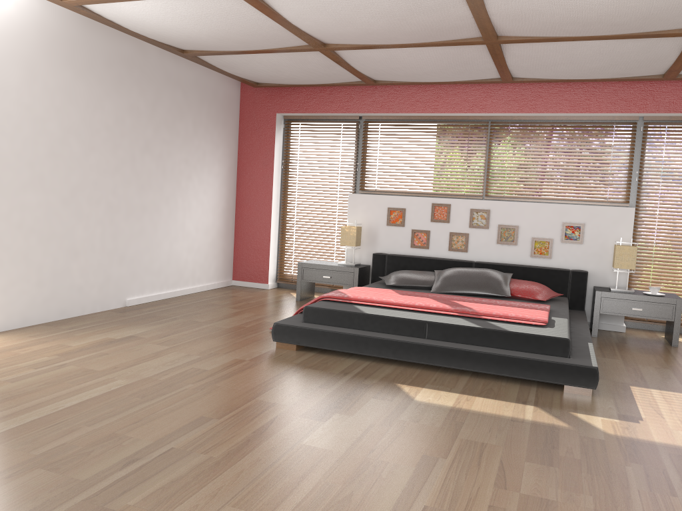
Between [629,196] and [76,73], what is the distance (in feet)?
17.1

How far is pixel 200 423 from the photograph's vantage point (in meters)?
2.79

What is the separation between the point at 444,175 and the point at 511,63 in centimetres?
169

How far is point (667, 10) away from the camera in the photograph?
355 cm

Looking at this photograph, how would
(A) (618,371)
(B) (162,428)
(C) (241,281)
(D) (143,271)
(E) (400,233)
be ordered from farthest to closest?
(C) (241,281), (E) (400,233), (D) (143,271), (A) (618,371), (B) (162,428)

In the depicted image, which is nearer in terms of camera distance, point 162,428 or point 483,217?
point 162,428

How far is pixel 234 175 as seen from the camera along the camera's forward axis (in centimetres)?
717

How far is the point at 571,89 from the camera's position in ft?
19.1

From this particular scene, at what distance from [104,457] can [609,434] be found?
2.37 meters

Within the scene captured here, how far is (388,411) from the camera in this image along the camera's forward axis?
3103mm

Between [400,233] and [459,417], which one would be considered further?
[400,233]

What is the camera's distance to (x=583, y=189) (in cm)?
601

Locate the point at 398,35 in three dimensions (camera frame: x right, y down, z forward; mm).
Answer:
(424, -1619, 4345)

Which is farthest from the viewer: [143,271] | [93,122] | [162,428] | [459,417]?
[143,271]

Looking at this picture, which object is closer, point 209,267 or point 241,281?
point 209,267

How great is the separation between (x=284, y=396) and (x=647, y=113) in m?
4.53

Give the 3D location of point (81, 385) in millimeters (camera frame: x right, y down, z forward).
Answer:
(-1420, 713, 3233)

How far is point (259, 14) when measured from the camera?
4.15 metres

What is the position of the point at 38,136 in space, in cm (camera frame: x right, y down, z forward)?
(-230, -91, 448)

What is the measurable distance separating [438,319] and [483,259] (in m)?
2.18

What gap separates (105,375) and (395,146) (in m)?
4.32

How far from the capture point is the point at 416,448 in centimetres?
265

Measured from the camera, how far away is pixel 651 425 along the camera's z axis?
3121 millimetres
